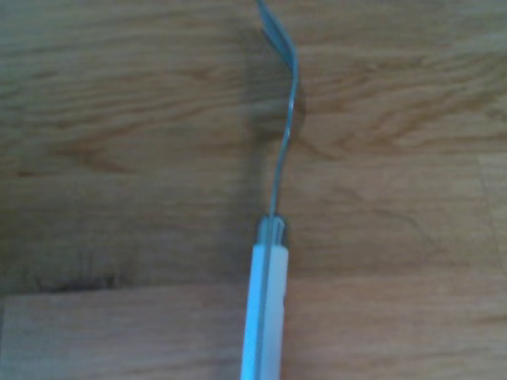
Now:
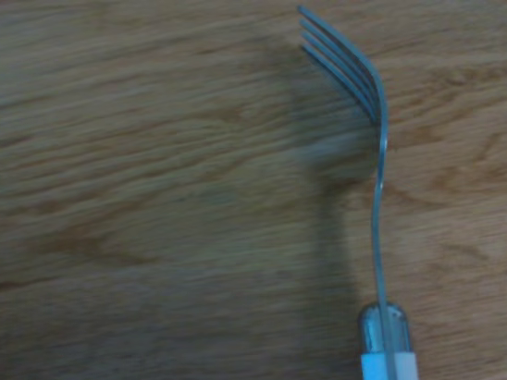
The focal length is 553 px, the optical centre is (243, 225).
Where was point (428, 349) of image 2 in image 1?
[306, 255]
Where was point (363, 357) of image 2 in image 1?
[253, 247]
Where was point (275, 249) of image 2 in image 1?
[214, 174]
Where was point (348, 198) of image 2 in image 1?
[273, 145]
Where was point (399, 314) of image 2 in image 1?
[282, 223]
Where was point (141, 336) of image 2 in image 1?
[112, 219]
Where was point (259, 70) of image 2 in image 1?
[227, 44]
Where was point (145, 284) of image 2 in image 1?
[120, 186]
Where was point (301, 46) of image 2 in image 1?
[261, 29]
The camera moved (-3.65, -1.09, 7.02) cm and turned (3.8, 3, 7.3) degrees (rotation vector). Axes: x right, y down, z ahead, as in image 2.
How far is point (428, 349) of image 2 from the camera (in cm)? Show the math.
Match in image 1: (306, 255)
Lens distortion: small
Without the rotation = (306, 255) rotated by (-3.8, -3, -7.3) degrees = (283, 285)
Disparity in x = 283 − 428 = -145 px
Pixels from centre = 283 − 243 = 40 px
Depth = (focal length × move right − pixels from centre × move ahead) ÷ disparity = (553 × (-3.65) − 40 × 7.02) ÷ (-145) = (-2018.45 − 280.8) ÷ (-145) = -2299.25 ÷ (-145) = 15.9 cm
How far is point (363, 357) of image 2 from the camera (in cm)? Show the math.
Match in image 1: (253, 247)
Lens distortion: small
Without the rotation = (253, 247) rotated by (-3.8, -3, -7.3) degrees = (229, 284)
Disparity in x = 229 − 363 = -134 px
Pixels from centre = 229 − 243 = -14 px
Depth = (focal length × move right − pixels from centre × move ahead) ÷ disparity = (553 × (-3.65) − (-14) × 7.02) ÷ (-134) = (-2018.45 − (-98.28)) ÷ (-134) = -1920.17 ÷ (-134) = 14.3 cm
